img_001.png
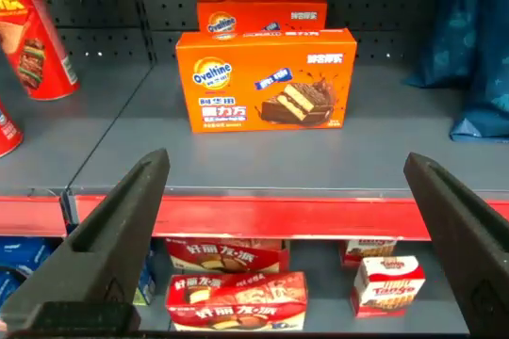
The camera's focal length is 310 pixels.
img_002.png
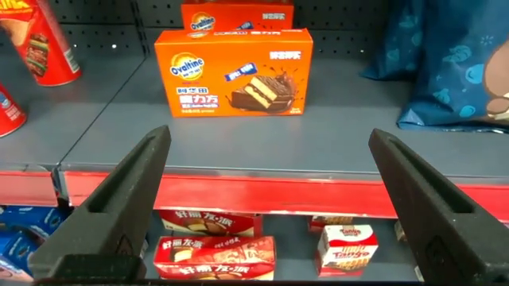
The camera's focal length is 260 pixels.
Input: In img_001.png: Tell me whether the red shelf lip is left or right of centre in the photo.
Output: left
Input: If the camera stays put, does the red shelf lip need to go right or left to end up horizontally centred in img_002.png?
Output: right
